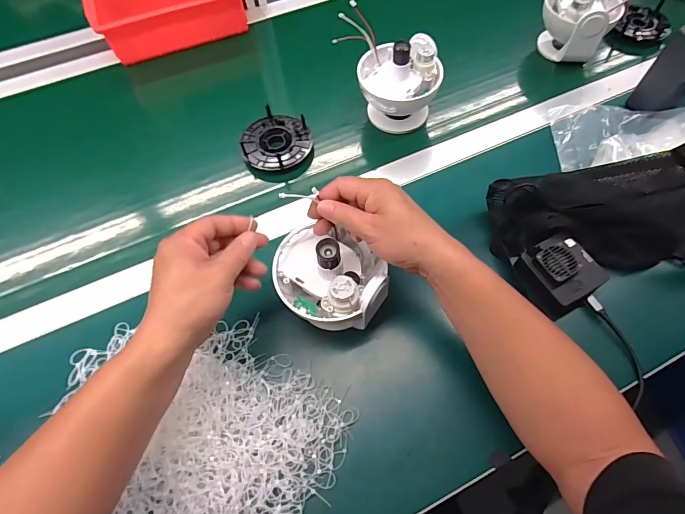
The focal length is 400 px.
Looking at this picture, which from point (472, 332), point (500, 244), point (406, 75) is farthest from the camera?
point (406, 75)

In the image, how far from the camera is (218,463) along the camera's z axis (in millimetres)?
390

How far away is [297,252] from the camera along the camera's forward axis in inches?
17.18

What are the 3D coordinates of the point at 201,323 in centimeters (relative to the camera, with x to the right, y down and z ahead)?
(-11.6, 5.4, 34.1)

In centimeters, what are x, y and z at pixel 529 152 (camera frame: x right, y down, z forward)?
(26.0, -14.5, 53.9)

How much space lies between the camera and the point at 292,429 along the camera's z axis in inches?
16.16

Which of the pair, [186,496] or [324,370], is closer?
[186,496]

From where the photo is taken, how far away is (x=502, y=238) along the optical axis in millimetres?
477

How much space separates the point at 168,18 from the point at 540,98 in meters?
0.619

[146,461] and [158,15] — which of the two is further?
[158,15]

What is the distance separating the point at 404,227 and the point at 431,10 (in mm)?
693

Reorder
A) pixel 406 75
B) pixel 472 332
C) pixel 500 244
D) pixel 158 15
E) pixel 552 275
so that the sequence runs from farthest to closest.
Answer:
pixel 158 15, pixel 406 75, pixel 500 244, pixel 552 275, pixel 472 332

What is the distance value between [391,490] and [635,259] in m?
0.390

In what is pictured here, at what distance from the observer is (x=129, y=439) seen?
0.318 metres

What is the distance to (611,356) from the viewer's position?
43.4 cm

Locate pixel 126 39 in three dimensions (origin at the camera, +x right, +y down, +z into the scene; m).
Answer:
(-0.338, -0.344, 0.652)

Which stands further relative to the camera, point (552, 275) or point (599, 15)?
point (599, 15)

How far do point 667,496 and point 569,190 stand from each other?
328 millimetres

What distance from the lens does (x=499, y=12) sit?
0.781 metres

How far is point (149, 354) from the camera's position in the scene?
315 mm

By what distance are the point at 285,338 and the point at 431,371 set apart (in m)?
0.172

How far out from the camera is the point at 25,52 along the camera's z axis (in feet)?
2.435

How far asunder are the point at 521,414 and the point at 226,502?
11.08 inches
